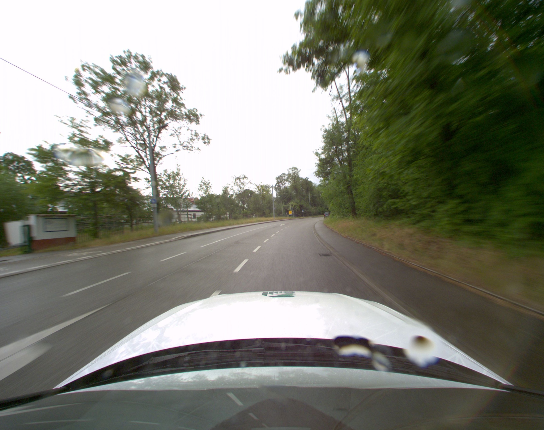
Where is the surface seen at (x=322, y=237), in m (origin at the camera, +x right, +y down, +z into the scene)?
(2.77, 1.39, 11.98)

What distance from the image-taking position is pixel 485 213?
4.43 metres

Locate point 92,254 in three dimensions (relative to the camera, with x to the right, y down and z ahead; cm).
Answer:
(-746, 164, 830)

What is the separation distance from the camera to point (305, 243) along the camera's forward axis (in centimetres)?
1065

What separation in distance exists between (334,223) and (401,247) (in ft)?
37.0

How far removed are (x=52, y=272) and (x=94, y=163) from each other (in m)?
9.40

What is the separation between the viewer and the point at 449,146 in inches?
182

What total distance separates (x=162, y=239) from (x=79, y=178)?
5.67 metres

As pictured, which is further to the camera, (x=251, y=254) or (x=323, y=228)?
(x=323, y=228)

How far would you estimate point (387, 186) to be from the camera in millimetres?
10240

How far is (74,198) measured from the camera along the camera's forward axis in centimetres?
1372

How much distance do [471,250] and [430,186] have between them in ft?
6.34

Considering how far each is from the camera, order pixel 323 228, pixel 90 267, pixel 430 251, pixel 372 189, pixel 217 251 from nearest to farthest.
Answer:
1. pixel 430 251
2. pixel 90 267
3. pixel 217 251
4. pixel 372 189
5. pixel 323 228

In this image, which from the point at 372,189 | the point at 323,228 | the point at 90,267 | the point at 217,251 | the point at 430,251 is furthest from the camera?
the point at 323,228

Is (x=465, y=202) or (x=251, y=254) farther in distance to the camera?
(x=251, y=254)

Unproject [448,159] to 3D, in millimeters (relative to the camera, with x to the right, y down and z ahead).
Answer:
(3882, -1199, 4586)

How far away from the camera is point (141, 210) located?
19.0m

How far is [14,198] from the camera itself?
51.8 feet

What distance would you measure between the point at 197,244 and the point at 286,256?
566 cm

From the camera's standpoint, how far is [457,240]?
192 inches

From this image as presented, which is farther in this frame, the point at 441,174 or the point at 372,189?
the point at 372,189

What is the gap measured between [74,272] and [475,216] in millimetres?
10254

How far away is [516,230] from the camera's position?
3603 mm
